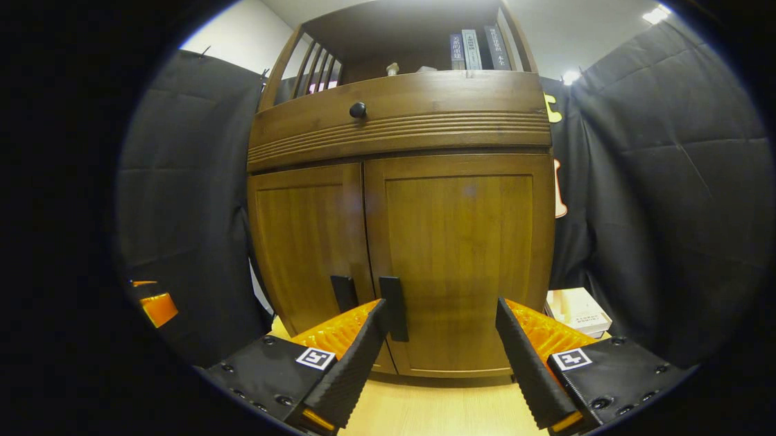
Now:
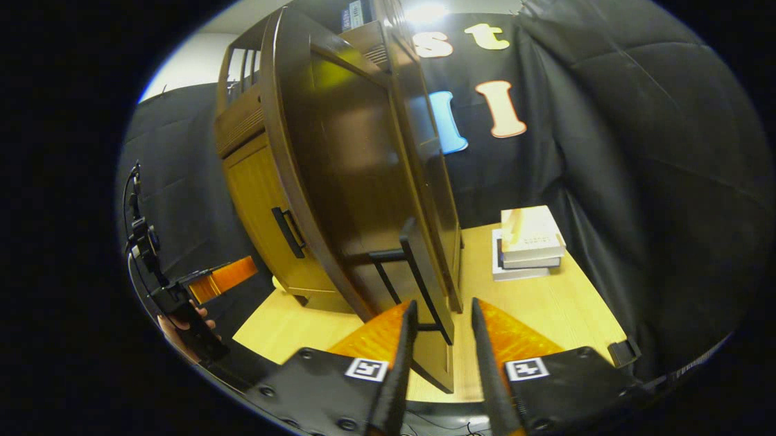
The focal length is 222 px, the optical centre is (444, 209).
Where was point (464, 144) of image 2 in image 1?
hidden
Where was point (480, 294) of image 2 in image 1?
hidden
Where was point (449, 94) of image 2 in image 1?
hidden
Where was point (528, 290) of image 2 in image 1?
hidden
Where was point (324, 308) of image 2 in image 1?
hidden
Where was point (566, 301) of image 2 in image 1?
hidden
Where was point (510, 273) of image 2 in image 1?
hidden
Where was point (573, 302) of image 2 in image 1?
hidden
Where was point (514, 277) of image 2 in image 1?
hidden
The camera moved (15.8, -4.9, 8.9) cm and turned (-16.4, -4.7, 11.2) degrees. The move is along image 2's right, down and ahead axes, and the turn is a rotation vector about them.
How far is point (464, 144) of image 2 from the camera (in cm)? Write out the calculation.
Same point in image 1: hidden, so can't triangulate
Depth ≈ 88.2 cm
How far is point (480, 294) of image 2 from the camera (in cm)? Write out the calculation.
Same point in image 1: hidden, so can't triangulate
Depth ≈ 52.5 cm
